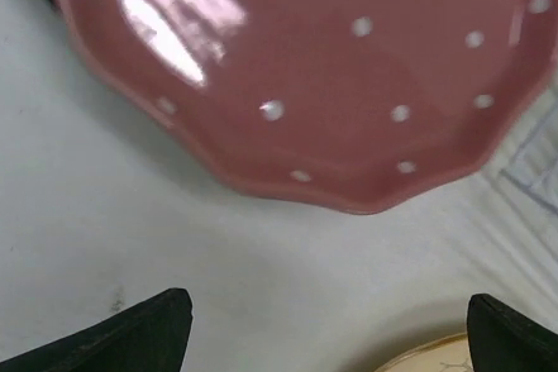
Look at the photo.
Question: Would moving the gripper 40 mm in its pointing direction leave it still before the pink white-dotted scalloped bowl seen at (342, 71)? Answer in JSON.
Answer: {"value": true}

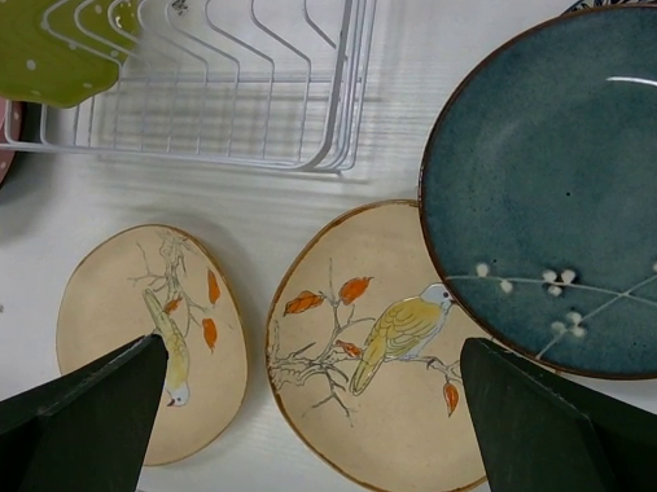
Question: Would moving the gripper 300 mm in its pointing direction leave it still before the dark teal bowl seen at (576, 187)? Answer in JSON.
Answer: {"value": false}

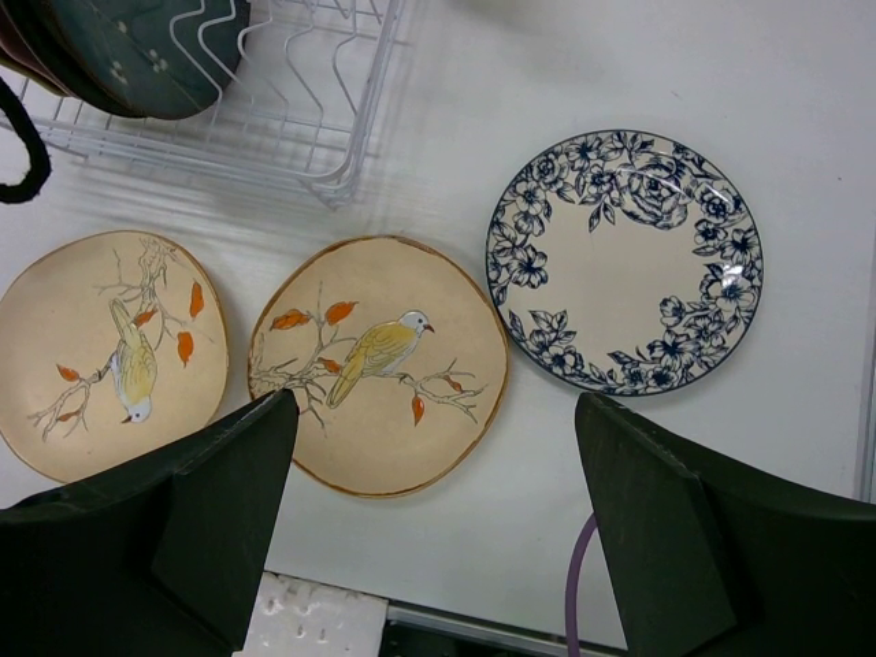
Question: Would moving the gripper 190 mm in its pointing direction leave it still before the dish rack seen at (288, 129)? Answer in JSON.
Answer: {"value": true}

